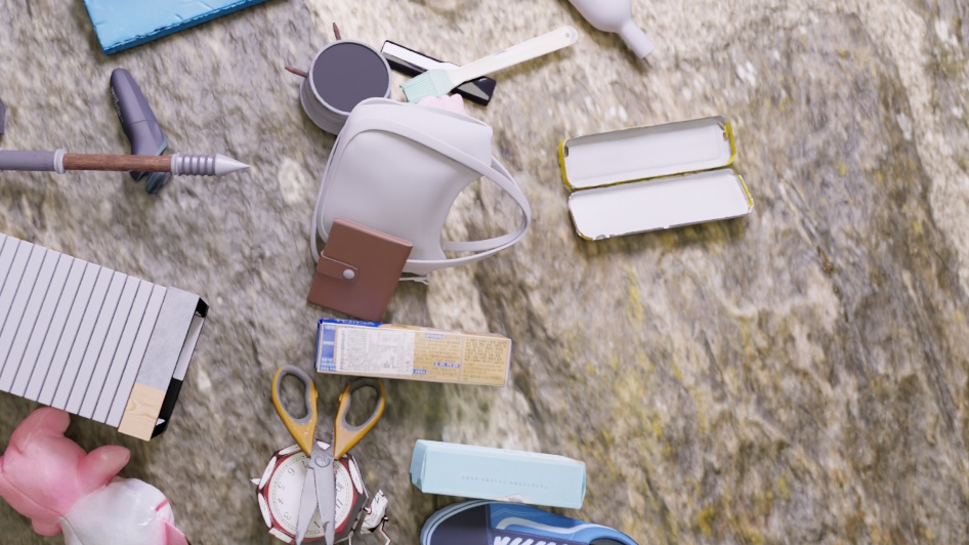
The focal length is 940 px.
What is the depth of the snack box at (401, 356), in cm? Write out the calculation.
Opposite edges: (316, 345), (510, 362)
Physical size across the view ≈ 21.0 cm
Size in pixels = sqrt((510 - 316)^2 + (362 - 345)^2) = 195 px
Distance from the camera = focal length * physical size / size in pixels = 940 * 21.0 / 195 = 101.2 cm
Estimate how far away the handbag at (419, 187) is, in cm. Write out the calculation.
Opposite edges: (314, 210), (531, 211)
Physical size across the view ≈ 23.3 cm
Size in pixels = sqrt((531 - 314)^2 + (211 - 210)^2) = 217 px
Distance from the camera = focal length * physical size / size in pixels = 940 * 23.3 / 217 = 100.9 cm
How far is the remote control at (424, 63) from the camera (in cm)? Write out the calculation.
Opposite edges: (380, 52), (493, 94)
Physical size across the view ≈ 13.7 cm
Size in pixels = sqrt((493 - 380)^2 + (94 - 52)^2) = 121 px
Distance from the camera = focal length * physical size / size in pixels = 940 * 13.7 / 121 = 106.4 cm
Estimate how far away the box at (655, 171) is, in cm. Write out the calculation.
Opposite edges: (564, 184), (735, 157)
Physical size across the view ≈ 19.8 cm
Size in pixels = sqrt((735 - 564)^2 + (184 - 157)^2) = 173 px
Distance from the camera = focal length * physical size / size in pixels = 940 * 19.8 / 173 = 107.6 cm
